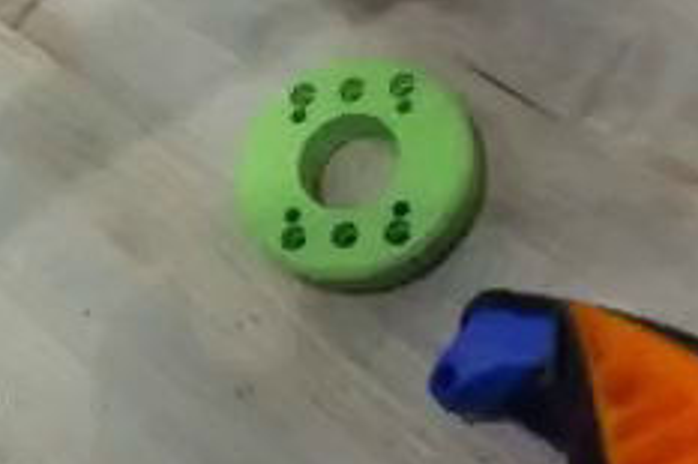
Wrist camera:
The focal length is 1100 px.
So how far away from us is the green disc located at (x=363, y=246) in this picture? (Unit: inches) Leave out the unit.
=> 15.1
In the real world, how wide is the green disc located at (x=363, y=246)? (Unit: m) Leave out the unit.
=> 0.088
